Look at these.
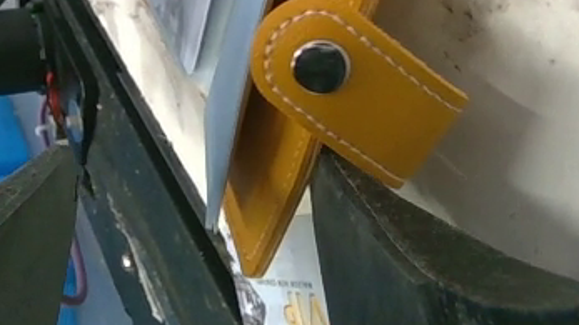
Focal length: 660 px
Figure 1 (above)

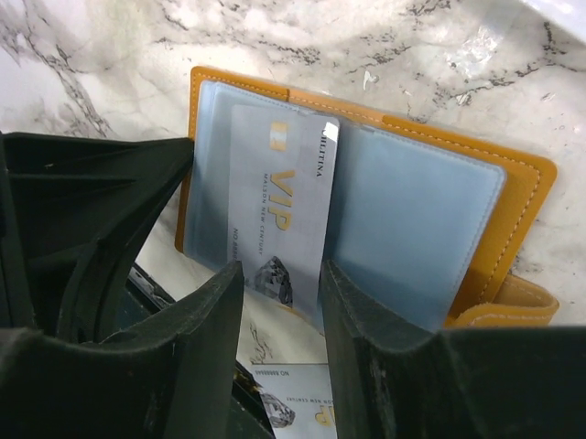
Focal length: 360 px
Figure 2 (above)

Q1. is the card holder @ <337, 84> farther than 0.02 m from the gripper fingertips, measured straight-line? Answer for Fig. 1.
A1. Yes

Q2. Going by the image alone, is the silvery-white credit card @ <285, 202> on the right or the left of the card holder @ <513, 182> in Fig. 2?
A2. left

